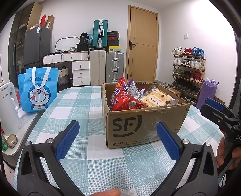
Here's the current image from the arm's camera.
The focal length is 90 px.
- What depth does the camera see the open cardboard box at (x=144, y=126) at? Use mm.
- The open cardboard box at (x=144, y=126) sits about 193 millimetres away.
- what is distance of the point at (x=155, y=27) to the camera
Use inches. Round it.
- 98 inches or so.
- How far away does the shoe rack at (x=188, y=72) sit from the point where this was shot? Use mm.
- About 1580 millimetres from the camera.
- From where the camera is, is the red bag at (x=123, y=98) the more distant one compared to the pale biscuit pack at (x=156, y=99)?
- No
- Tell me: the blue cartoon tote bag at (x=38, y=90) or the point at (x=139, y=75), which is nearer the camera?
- I'd say the blue cartoon tote bag at (x=38, y=90).
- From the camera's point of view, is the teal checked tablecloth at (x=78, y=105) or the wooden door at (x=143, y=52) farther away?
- The wooden door is more distant.
